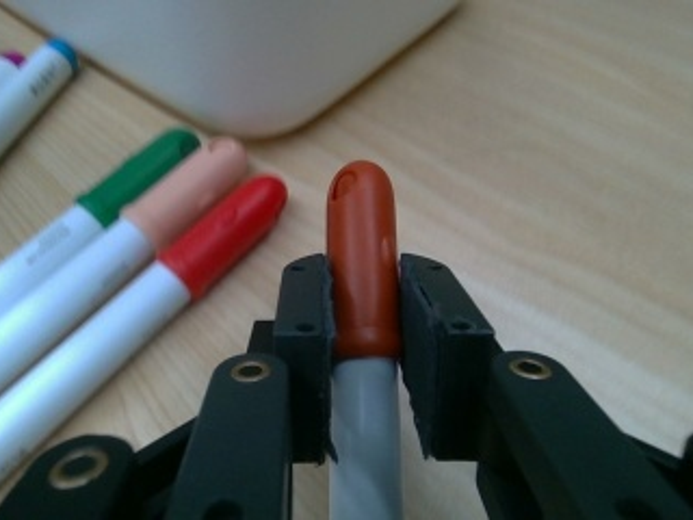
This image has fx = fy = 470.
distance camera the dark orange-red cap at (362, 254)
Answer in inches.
Approx. 3.8 in.

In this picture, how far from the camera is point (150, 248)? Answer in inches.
Approx. 5.6 in.

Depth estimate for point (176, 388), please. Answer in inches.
Approx. 5.0 in.

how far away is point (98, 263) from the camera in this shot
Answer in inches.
Approx. 5.2 in.

